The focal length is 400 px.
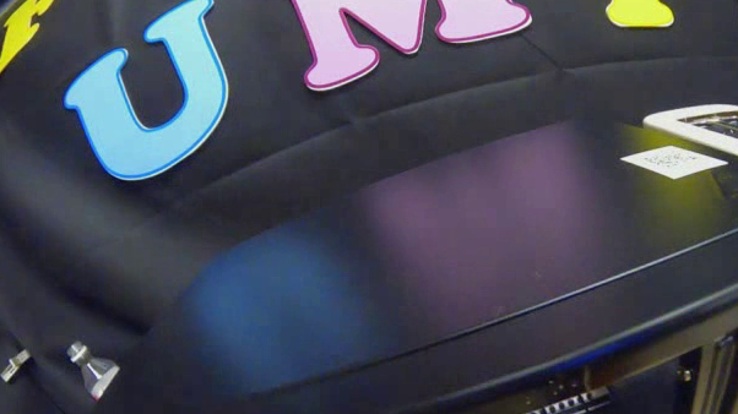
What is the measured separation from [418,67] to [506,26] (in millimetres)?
154

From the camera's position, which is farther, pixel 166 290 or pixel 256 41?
pixel 166 290

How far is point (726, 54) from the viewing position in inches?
19.70

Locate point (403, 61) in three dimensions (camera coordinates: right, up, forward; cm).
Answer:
(3.8, 25.0, 56.2)

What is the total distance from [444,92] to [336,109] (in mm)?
158

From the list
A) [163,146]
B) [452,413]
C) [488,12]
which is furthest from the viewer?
[163,146]

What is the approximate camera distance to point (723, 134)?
8.78 inches

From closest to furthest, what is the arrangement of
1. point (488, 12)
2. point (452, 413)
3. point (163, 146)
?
point (452, 413), point (488, 12), point (163, 146)

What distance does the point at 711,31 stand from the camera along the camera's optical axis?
1.611 feet

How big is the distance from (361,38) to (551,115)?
0.317m

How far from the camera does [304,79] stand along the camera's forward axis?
1.898 feet

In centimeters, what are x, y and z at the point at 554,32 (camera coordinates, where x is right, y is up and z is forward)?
(25.7, 33.3, 52.8)

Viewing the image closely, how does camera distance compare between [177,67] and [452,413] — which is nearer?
[452,413]

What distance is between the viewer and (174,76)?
581mm

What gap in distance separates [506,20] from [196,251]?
25.48 inches

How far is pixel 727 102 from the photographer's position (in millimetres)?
527

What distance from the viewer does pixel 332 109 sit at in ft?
1.934

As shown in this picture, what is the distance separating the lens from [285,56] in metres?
0.571

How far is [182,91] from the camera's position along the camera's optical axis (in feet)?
1.930

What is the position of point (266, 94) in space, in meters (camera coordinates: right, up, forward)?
(-0.164, 0.202, 0.588)

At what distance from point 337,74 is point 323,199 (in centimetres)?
22.0

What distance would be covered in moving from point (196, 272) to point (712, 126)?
75.5cm
